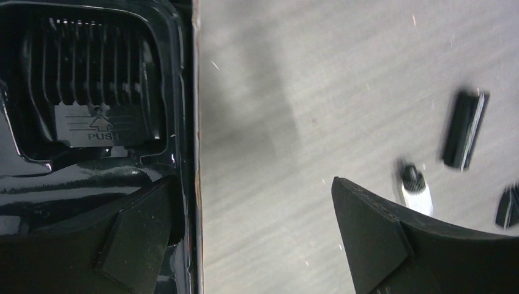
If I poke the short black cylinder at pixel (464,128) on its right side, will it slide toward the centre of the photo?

yes

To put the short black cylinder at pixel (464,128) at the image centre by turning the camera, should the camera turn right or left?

right

